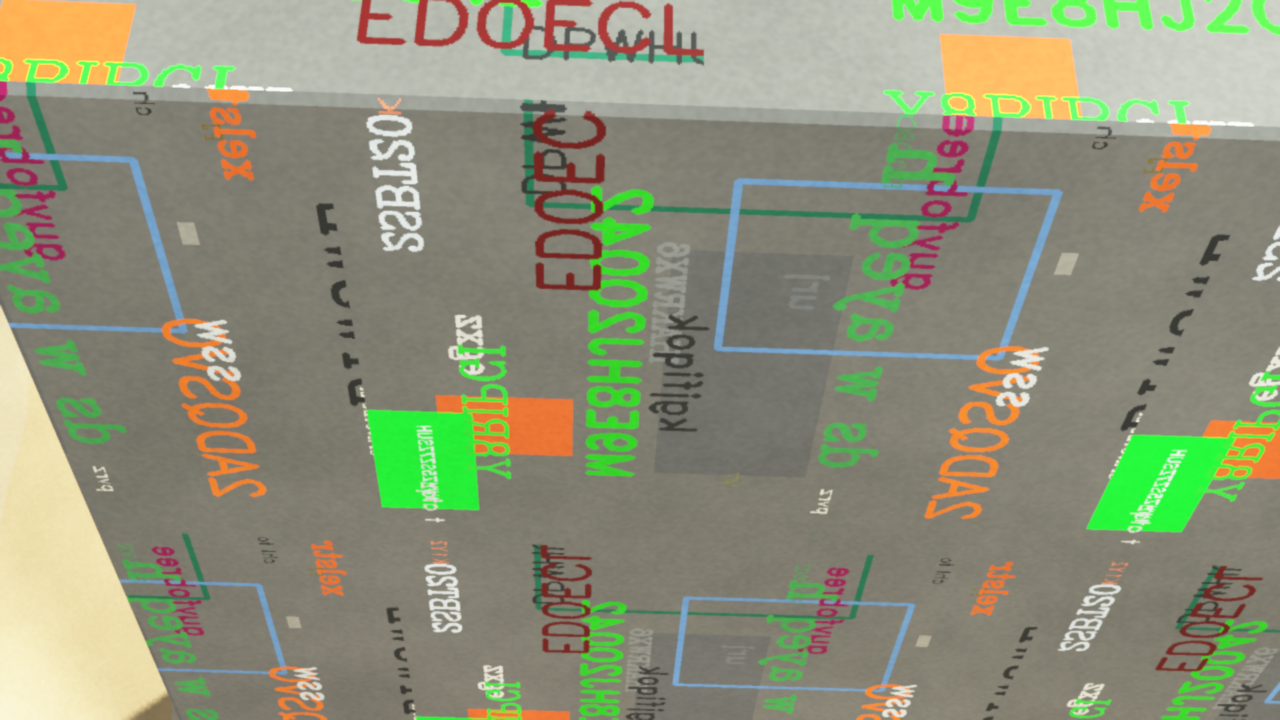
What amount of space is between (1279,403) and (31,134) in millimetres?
120

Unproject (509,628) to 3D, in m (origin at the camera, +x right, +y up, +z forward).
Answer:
(-0.016, -0.033, 0.228)

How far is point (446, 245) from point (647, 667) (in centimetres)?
9.0

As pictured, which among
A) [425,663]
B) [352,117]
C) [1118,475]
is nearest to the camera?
[352,117]

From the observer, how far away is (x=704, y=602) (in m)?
0.221

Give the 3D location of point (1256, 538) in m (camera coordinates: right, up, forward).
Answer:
(0.069, -0.020, 0.206)

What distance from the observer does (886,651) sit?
0.231 metres

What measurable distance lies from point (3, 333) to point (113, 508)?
208 millimetres

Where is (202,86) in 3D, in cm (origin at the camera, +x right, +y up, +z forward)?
(-3.5, 2.2, 14.8)

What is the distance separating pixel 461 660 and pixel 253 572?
0.107 feet

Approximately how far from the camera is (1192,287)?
167 mm

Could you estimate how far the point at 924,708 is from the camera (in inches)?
9.68

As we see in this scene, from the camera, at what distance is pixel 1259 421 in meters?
0.186

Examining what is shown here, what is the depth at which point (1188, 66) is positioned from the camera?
0.503ft

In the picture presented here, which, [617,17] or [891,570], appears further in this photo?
[891,570]

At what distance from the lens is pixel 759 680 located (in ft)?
0.785

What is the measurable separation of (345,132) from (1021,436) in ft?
0.256

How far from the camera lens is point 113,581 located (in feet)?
1.194

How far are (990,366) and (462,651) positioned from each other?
87 mm

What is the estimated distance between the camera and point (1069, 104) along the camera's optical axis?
15.0 cm

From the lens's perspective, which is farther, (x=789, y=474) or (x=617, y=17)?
(x=789, y=474)

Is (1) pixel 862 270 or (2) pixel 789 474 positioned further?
(2) pixel 789 474

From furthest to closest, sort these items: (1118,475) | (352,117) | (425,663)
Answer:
(425,663)
(1118,475)
(352,117)
